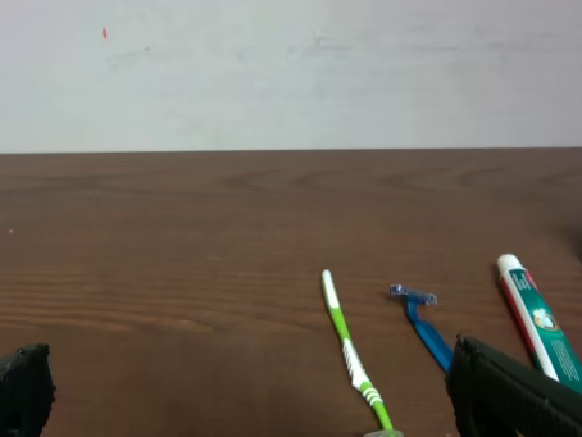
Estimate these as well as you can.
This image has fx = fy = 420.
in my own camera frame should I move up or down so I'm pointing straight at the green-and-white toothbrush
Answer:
down
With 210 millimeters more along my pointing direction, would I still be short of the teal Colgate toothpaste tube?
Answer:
No
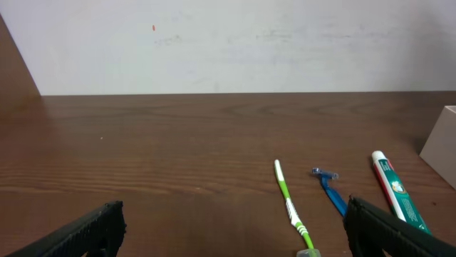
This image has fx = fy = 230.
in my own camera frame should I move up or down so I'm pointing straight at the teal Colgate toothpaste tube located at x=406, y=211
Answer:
down
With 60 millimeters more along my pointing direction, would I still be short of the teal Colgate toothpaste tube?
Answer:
Yes
